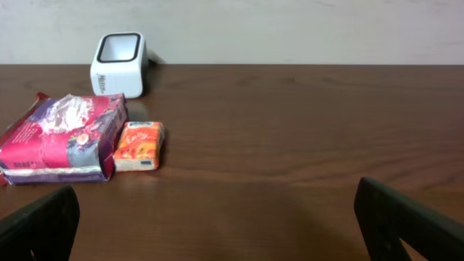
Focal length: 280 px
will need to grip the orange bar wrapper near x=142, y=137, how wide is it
The orange bar wrapper near x=142, y=137: about 5.1 cm.

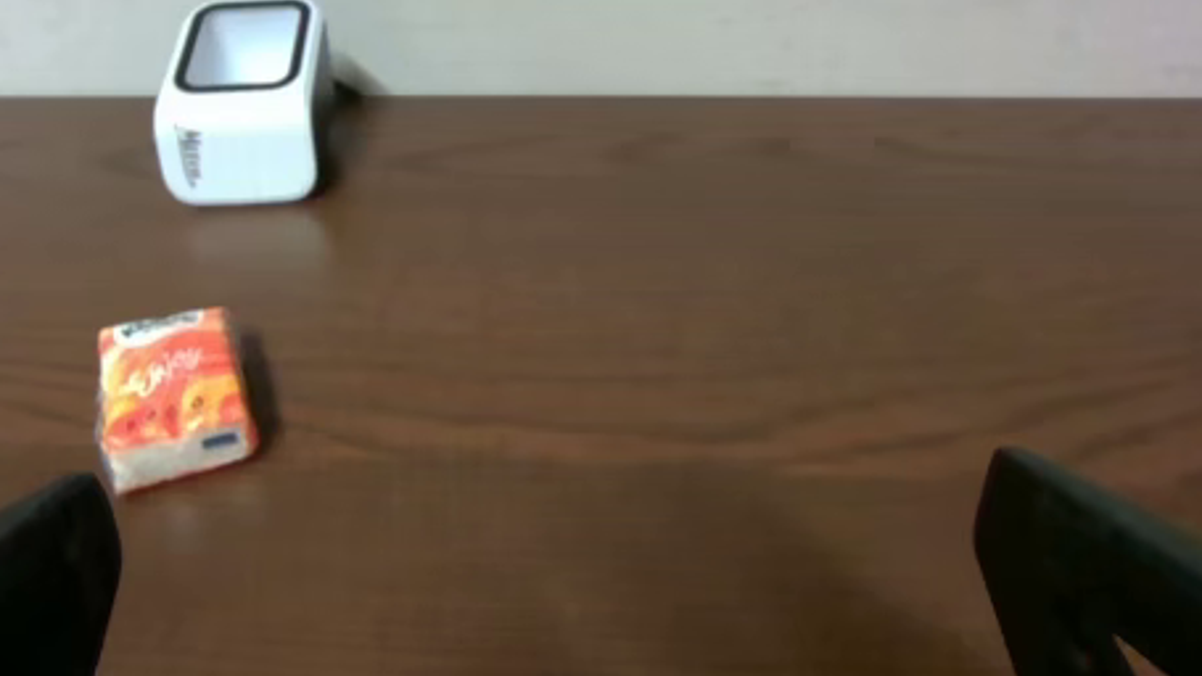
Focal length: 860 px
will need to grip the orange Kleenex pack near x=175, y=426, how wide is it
The orange Kleenex pack near x=175, y=426: about 5.0 cm.

